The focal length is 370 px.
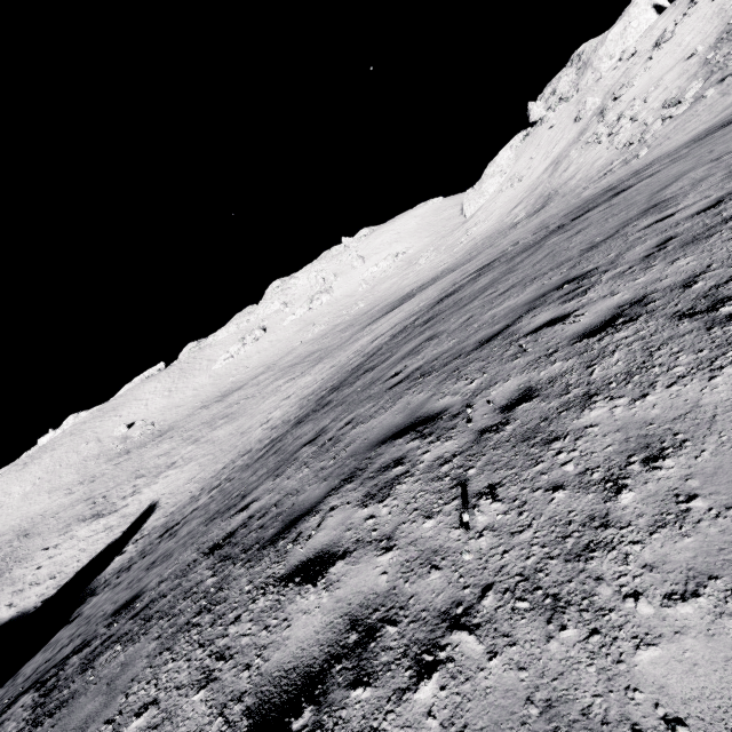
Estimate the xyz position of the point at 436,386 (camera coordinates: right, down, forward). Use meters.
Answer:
(1.02, 0.29, 5.30)

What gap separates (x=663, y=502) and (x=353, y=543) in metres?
2.08

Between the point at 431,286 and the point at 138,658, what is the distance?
102 ft

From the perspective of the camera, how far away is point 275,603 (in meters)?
2.84

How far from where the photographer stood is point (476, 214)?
197 ft

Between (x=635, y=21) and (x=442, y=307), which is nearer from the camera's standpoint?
(x=442, y=307)

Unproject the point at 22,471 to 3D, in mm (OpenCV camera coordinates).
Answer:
(-57371, 17660, 61094)

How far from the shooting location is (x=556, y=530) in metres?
1.94

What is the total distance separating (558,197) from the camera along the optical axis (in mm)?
37188

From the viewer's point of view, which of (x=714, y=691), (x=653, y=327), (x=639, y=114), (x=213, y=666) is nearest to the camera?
(x=714, y=691)

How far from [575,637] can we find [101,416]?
84063 millimetres

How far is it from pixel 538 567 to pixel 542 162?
6152cm

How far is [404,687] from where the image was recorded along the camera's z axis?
1.67 m

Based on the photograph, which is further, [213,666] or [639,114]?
[639,114]

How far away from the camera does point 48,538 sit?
34.2m

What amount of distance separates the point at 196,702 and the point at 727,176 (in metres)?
11.0

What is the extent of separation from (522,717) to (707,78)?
45.5 metres

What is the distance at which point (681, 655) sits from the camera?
1.23m

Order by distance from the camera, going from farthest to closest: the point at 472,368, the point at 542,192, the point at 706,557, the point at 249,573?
the point at 542,192 → the point at 472,368 → the point at 249,573 → the point at 706,557

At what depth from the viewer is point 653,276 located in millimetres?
4379

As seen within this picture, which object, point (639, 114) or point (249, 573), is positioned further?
point (639, 114)

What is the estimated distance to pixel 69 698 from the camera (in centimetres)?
382

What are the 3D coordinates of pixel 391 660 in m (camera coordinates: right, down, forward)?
(0.13, 1.47, 1.83)
